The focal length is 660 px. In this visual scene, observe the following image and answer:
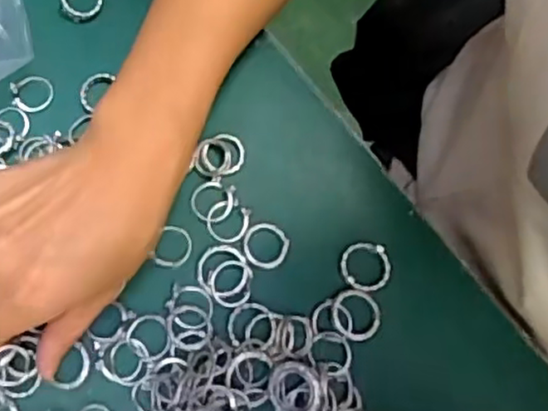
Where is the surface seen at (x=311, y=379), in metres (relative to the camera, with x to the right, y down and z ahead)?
(0.014, 0.077, 0.317)

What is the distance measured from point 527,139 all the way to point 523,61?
0.029 meters

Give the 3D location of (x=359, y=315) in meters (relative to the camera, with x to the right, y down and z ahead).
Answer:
(0.038, 0.052, 0.344)

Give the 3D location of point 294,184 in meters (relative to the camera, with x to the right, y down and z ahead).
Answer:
(0.009, -0.012, 0.355)

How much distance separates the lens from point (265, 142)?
0.356 m

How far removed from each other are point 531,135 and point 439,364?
5.11 inches

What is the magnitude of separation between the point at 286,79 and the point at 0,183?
0.167m

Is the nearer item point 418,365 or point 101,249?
point 101,249

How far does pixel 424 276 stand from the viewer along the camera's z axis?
13.87 inches

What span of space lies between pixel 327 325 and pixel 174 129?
0.124m

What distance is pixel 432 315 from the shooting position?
350 millimetres

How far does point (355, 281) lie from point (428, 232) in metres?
0.045

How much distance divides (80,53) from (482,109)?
0.231m

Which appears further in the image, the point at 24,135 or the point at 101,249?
the point at 24,135

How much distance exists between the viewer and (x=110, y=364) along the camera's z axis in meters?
0.320

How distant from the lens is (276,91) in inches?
14.26

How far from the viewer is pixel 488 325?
354 millimetres

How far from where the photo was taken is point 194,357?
0.321 metres

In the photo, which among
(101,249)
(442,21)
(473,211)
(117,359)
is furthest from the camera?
(442,21)

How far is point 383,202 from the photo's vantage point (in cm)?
35.9

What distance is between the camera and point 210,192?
1.137 feet

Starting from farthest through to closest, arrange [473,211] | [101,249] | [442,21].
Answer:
1. [442,21]
2. [473,211]
3. [101,249]

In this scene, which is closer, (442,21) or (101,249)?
(101,249)
